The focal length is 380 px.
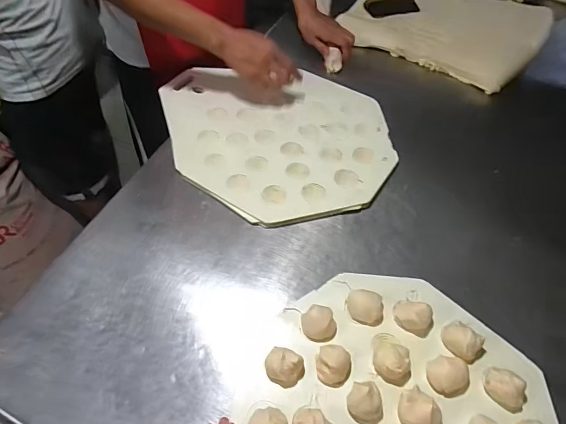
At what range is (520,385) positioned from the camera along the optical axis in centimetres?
46.6

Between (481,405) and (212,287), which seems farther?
(212,287)

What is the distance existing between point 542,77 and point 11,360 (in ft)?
4.25

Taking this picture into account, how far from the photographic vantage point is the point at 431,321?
1.770 feet

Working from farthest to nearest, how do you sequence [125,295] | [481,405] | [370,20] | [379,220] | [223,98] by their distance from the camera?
1. [370,20]
2. [223,98]
3. [379,220]
4. [125,295]
5. [481,405]

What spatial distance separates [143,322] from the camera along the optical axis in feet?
1.80

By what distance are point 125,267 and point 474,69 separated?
0.90 m

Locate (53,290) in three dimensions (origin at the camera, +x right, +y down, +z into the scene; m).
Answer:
(-0.350, 0.120, 0.572)

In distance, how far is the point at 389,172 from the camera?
71.1cm

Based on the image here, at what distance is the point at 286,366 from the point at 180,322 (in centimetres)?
17.1

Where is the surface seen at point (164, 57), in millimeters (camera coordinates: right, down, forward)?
(-278, -362, 886)

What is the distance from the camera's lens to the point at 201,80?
869mm

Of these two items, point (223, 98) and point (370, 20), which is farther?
point (370, 20)

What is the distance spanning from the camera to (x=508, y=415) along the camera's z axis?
0.47m

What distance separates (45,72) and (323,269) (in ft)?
2.77

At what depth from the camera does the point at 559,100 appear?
1086mm

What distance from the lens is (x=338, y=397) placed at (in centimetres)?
48.4

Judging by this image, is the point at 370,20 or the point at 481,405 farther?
the point at 370,20

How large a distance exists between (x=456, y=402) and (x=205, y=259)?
0.40 metres

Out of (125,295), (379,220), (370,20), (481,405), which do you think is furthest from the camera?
(370,20)

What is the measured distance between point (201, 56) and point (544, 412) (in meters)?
0.95

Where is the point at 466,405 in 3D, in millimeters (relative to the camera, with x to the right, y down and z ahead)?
(227, 240, 476)

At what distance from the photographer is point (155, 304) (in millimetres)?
564
